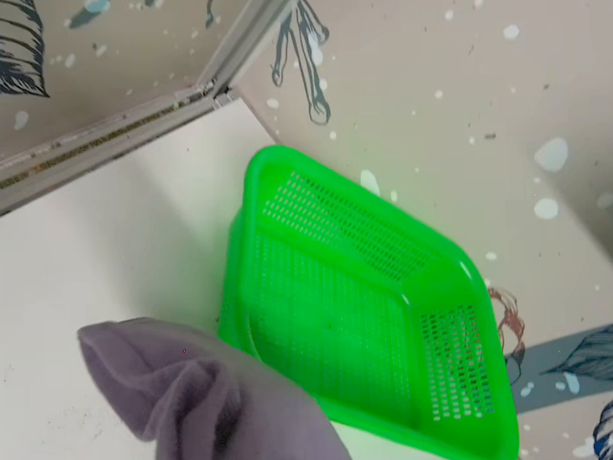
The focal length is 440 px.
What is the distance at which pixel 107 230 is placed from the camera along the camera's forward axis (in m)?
0.42

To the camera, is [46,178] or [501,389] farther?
[501,389]

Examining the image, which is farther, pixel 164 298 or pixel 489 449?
pixel 489 449

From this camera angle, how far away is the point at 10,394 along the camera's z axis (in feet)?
0.98

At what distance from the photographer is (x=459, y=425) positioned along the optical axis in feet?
1.90

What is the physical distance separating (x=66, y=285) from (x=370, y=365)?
384 mm

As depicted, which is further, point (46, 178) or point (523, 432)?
point (523, 432)

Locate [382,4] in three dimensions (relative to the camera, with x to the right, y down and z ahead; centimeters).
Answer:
(8.1, -25.0, 57.5)

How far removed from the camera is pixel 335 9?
23.53 inches

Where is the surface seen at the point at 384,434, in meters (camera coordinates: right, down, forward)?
(0.064, 0.172, 0.420)

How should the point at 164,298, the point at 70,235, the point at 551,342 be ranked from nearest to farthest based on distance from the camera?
the point at 70,235
the point at 164,298
the point at 551,342

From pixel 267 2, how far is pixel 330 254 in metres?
0.32

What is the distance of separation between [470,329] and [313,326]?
0.685ft

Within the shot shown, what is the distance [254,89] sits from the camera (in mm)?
687

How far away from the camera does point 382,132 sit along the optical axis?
64.0 centimetres

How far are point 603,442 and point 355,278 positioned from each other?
381 millimetres

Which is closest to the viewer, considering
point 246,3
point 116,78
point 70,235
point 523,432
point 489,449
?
point 70,235

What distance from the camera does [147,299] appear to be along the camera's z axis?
41.7cm

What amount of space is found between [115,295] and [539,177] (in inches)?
19.45

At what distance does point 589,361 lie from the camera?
66.3 cm

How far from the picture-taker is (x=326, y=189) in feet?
1.80

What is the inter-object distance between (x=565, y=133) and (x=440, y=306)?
235mm

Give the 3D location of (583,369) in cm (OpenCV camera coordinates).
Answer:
(33.7, 16.9, 67.0)
